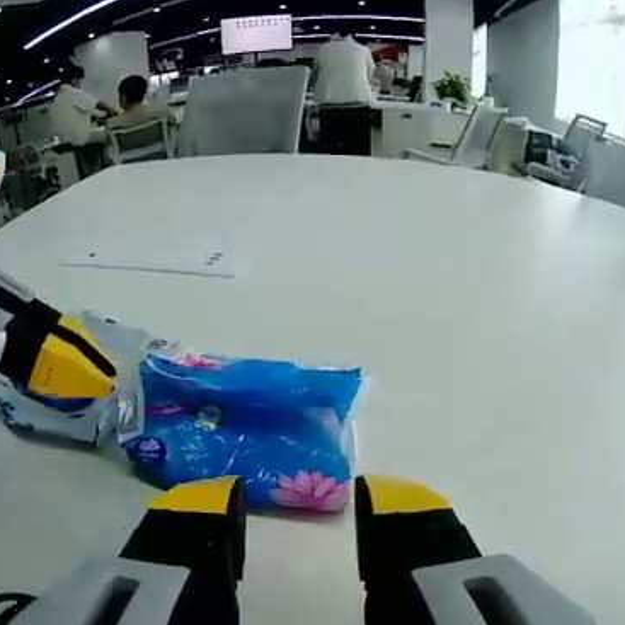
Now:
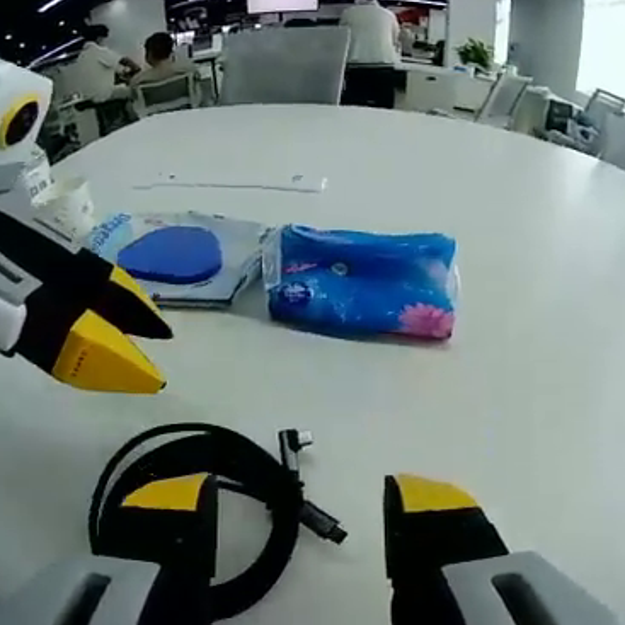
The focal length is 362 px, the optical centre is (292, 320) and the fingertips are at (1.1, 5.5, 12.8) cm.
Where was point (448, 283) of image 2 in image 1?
[344, 433]
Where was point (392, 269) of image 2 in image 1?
[272, 419]
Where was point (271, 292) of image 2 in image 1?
[125, 446]
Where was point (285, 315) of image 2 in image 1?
[145, 476]
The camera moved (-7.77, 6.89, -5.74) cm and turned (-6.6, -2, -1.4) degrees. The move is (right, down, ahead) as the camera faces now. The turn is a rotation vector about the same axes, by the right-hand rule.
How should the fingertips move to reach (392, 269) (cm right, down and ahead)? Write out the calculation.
Same point in image 1: (272, 419)
Lens distortion: small
With the camera's turn undone = (272, 419) rotated by (6.6, 2, 1.4) degrees = (283, 375)
Parallax in x = 283 − 392 = -109 px
Pixels from centre = 283 − 292 = -9 px
Depth = (focal length × move right − pixels from centre × move ahead) / parallax = (362 × (-7.77) − (-9) × (-5.74)) / (-109) = (-2812.74 − 51.66) / (-109) = -2864.4 / (-109) = 26.3 cm
Right of the camera ≈ 7.5 cm
Down from the camera ≈ -3.8 cm
From the fingertips = (right, down, depth) − fingertips = (7.5, -3.8, 26.3) − (1.1, 5.5, 12.8) = (6.4, -9.3, 13.5) cm
Would the fingertips close on that exact spot? no
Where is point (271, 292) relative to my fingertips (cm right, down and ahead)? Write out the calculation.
Same point in image 1: (125, 446)
Lens distortion: too large to triangulate
Estimated depth ≈ 25.9 cm
Right of the camera = (x − centre x) × depth / focal length = (271 − 292) × 25.9 / 362 = -1.5 cm
Down from the camera = (y − centre y) × depth / focal length = (292 − 320) × 25.9 / 362 = -2.0 cm
From the fingertips = (right, down, depth) − fingertips = (-1.5, -2.0, 25.9) − (1.1, 5.5, 12.8) = (-2.6, -7.5, 13.1) cm
Would the fingertips close on that exact spot? no
